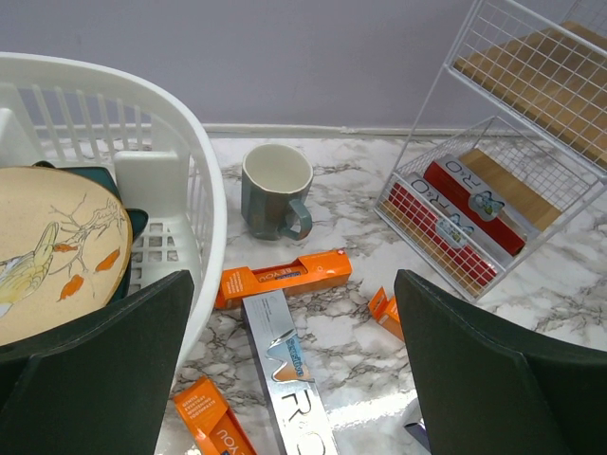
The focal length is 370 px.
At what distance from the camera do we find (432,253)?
53.4 cm

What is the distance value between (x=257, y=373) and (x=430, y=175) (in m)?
0.41

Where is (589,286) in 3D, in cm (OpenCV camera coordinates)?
(44.1, 8.5, 57.1)

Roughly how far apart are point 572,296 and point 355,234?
344 mm

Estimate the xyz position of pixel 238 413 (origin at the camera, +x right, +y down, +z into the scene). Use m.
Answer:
(-0.068, 0.184, 0.373)

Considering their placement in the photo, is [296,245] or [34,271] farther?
[296,245]

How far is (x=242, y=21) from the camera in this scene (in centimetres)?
50.3

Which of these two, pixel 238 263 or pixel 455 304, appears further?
pixel 238 263

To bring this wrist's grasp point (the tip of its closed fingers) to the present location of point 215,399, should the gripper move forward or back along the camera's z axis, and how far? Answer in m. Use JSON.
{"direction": "forward", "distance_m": 0.197}

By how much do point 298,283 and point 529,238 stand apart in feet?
1.14

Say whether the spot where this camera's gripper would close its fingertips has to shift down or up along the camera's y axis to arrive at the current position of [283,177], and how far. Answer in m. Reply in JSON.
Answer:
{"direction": "up", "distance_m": 0.086}

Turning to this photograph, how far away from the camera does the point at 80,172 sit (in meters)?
0.40

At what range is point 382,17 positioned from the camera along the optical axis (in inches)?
21.37

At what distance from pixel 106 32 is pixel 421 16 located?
445mm

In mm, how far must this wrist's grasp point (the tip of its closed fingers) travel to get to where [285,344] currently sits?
257

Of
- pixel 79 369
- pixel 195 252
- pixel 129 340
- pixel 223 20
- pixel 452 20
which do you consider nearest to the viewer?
pixel 79 369

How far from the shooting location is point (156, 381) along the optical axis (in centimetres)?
11.5

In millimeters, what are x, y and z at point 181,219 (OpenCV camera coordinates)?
(-161, -16, 481)

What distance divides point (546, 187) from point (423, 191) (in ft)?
1.09

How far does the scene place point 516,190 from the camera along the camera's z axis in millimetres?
658

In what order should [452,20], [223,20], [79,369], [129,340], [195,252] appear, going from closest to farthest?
[79,369], [129,340], [195,252], [223,20], [452,20]

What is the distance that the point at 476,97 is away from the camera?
0.70 meters

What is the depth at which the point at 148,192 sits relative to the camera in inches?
17.65

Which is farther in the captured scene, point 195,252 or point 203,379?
point 195,252

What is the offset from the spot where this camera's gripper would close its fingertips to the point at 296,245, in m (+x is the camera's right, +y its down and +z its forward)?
(-0.007, -0.001, 0.361)

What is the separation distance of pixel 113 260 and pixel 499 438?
369 mm

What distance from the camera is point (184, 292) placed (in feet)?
0.46
